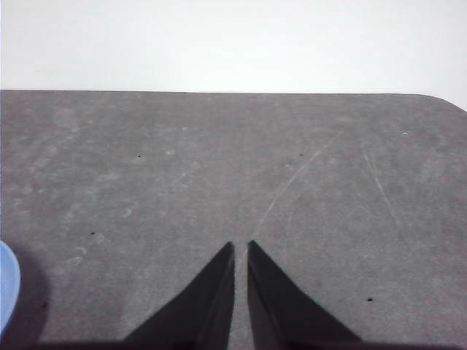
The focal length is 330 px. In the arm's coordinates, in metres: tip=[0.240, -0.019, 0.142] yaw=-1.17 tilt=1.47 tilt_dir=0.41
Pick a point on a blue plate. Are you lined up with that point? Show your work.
Blue plate: at (5, 285)
Spot straight below the gripper: below the image
Error right in the image ≈ -0.175 m
Error up in the image ≈ 0.082 m
Image right, in the arm's axes = (cos(yaw), sin(yaw)) = (cos(-1.17), sin(-1.17)) = (0.390, -0.921)
Image up, in the arm's axes = (-sin(yaw), cos(yaw)) = (0.921, 0.390)
Move = error right × image right + error up × image up = -0.175 × (0.390, -0.921) + 0.082 × (0.921, 0.390) = (0.007, 0.193) m
Target = tip + move = (0.240, -0.019) + (0.007, 0.193) = (0.247, 0.174) m
Distance to move = √(0.007² + 0.193²) = 0.193 m
Lined up (within 0.02 m)? 0.193 ≥ 0.02, so no
